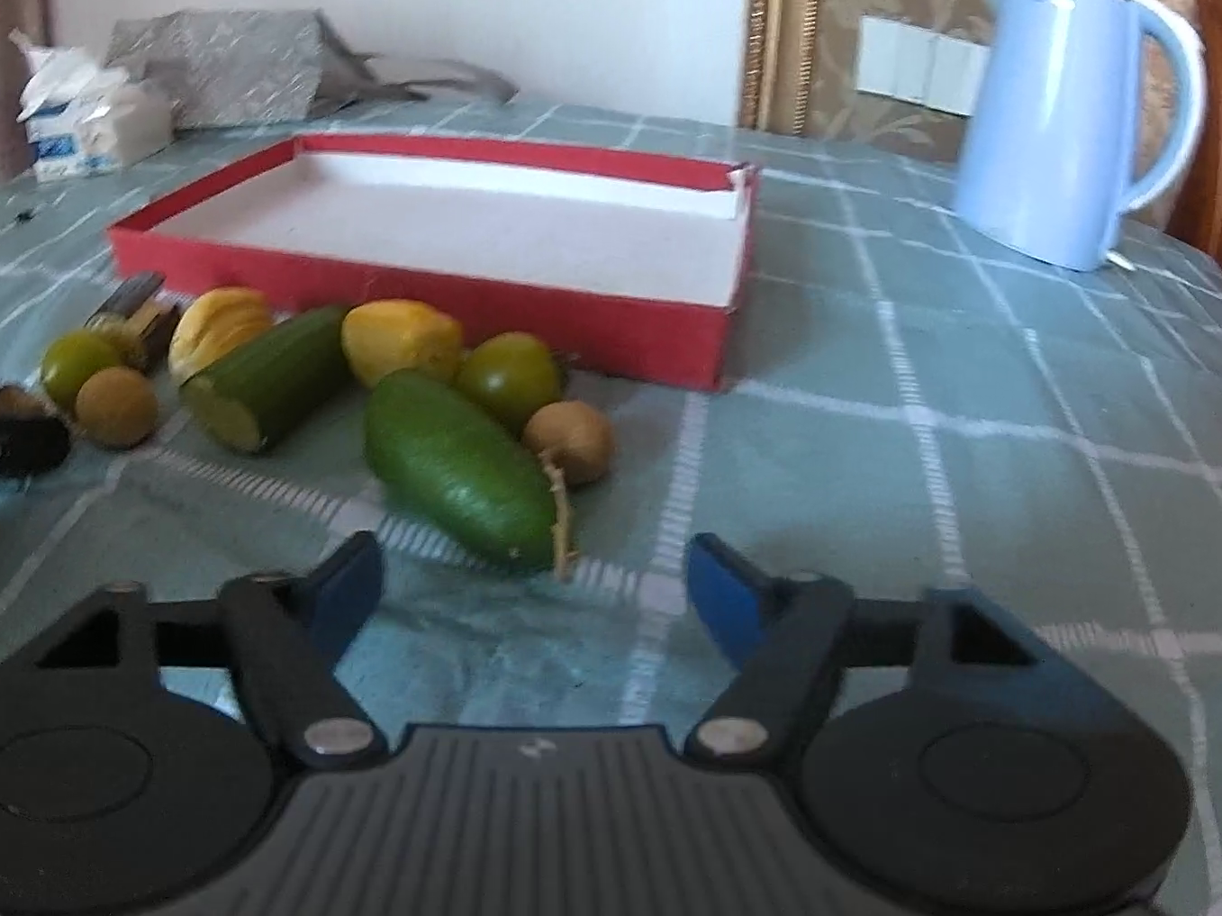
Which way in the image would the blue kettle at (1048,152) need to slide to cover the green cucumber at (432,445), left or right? left
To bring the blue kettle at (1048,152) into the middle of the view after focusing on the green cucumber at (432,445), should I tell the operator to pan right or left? right
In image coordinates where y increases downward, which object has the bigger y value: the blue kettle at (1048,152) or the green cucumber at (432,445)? the green cucumber
